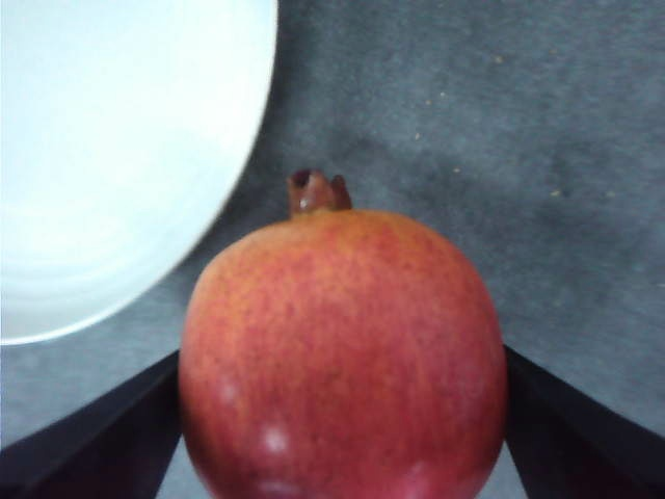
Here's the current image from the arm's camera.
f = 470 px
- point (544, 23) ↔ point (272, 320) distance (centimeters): 12.6
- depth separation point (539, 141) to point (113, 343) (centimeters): 2.5
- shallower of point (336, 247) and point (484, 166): point (336, 247)
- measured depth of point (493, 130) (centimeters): 14.9
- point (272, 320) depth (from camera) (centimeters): 8.3
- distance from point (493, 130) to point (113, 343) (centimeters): 15.1
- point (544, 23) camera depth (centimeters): 14.4
